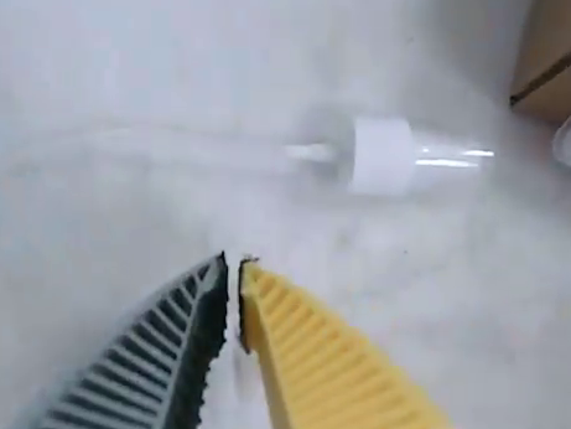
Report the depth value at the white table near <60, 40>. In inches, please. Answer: 7.0 inches
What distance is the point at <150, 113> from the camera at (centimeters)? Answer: 17.3 centimeters
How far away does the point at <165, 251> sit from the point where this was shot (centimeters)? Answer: 16.6 centimeters
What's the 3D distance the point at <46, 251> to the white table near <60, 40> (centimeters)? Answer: 6.8 centimeters
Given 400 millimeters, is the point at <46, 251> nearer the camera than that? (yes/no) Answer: yes
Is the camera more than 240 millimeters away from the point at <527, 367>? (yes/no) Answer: no
